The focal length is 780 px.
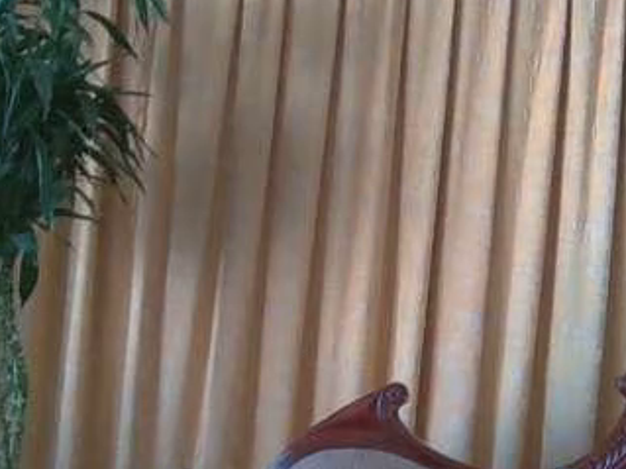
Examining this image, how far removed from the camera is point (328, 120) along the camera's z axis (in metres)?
2.475

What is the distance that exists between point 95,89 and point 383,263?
3.240 ft

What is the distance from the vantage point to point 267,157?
248.6 cm

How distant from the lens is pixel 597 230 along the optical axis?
2304mm

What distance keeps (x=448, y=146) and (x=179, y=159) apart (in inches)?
33.50

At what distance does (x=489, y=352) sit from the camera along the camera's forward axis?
2.329 m

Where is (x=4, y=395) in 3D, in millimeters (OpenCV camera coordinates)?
(-736, 386, 1838)

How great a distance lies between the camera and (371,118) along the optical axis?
96.76 inches

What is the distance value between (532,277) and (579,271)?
0.139 meters

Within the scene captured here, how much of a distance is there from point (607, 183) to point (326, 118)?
2.894ft

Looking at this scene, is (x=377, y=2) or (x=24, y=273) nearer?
(x=24, y=273)

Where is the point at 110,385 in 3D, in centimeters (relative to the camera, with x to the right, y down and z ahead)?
(-64.7, 48.7, 246.4)

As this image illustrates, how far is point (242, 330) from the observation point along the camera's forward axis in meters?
2.454

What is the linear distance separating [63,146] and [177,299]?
31.50 inches

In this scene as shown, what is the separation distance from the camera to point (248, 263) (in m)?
2.465

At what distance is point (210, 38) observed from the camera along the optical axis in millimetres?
2543

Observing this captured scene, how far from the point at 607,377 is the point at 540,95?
88.3 centimetres

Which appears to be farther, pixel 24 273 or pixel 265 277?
pixel 265 277

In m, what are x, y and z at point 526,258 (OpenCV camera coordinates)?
(0.652, 0.074, 2.337)

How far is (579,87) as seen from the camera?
7.800 feet
